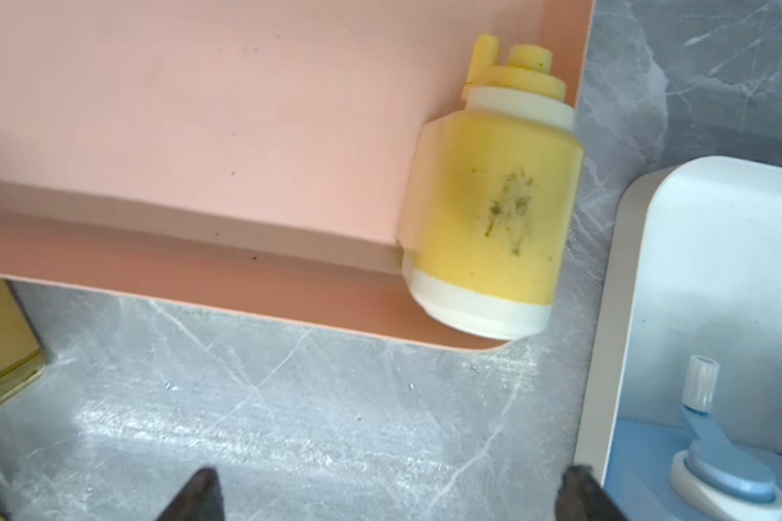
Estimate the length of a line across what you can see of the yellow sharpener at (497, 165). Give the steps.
True span ~ 8.9 cm
Edge pixels: (462, 331), (523, 43)
Span in the image = sqrt((523 - 462)**2 + (331 - 43)**2) = 294 px
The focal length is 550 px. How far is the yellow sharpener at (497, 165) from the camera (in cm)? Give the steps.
Depth = focal length * true span / span in the image = 550 * 8.9 / 294 = 16.6 cm
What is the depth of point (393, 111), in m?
0.246
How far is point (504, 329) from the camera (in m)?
0.167
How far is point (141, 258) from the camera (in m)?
0.236
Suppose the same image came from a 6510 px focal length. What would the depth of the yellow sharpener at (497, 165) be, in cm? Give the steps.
Depth = focal length * true span / span in the image = 6510 * 8.9 / 294 = 197.1 cm
